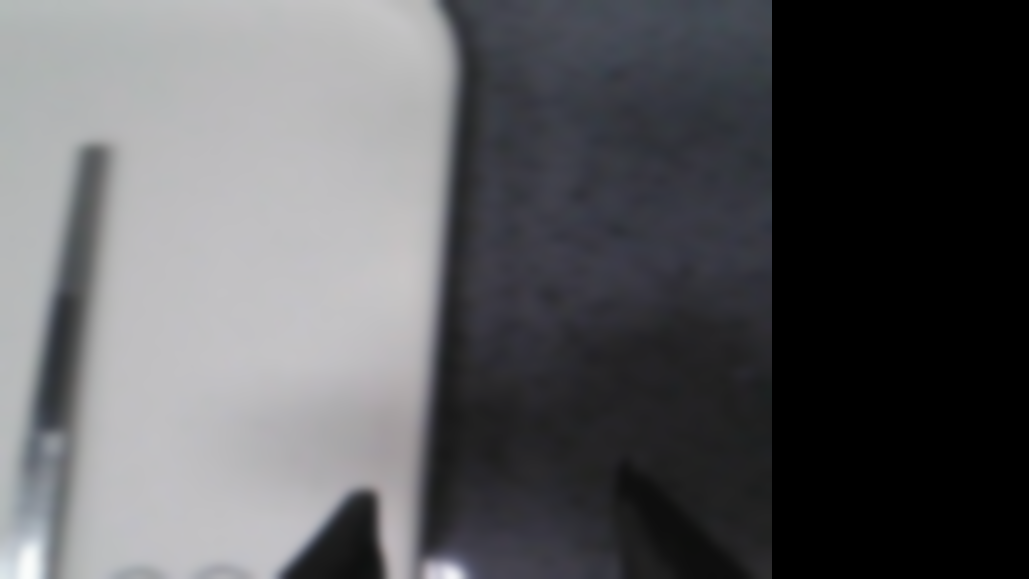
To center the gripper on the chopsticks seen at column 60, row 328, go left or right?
left
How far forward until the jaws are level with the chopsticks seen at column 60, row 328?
98 millimetres
